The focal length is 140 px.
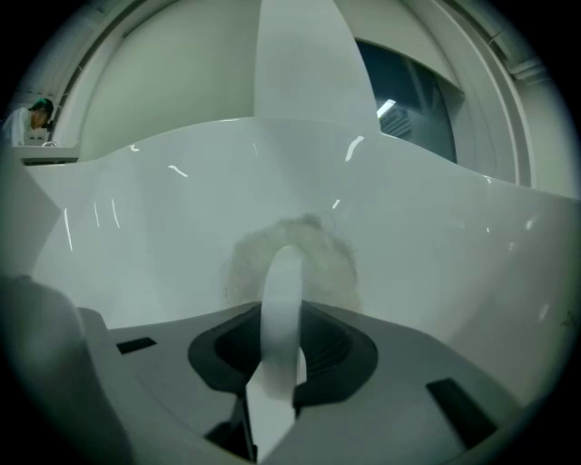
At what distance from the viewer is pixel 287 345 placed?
7.8 centimetres

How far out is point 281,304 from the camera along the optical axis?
0.303ft

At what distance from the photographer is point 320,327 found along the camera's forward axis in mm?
72

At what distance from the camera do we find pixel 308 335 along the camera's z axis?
0.082m

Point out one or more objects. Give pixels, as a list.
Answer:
- duster (320, 255)

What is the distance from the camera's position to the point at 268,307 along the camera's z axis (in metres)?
0.091

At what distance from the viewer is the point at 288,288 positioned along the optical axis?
0.324ft

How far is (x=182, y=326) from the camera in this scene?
52mm
